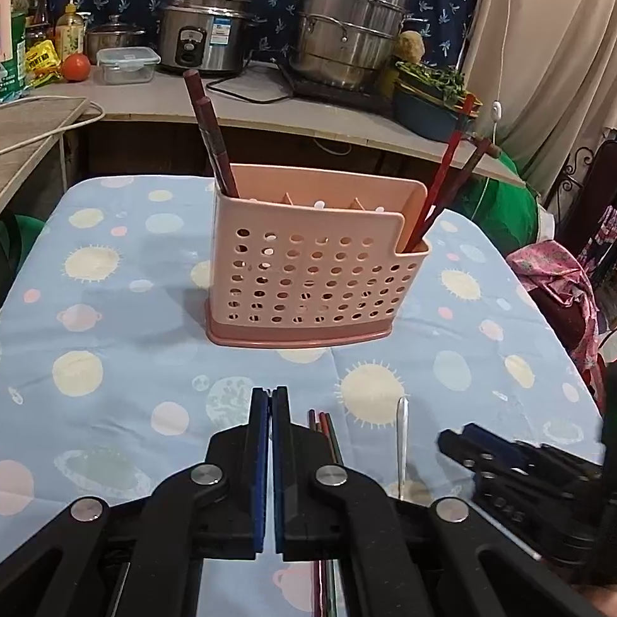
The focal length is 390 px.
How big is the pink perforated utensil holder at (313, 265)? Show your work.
Real span ~ 15.9 cm
Opposite edges: (312, 346), (326, 170)
Span in the image = sqrt((326 - 312)**2 + (346 - 170)**2) = 177 px
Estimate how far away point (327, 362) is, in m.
0.347
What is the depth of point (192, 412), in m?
0.290
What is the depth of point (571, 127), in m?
1.013
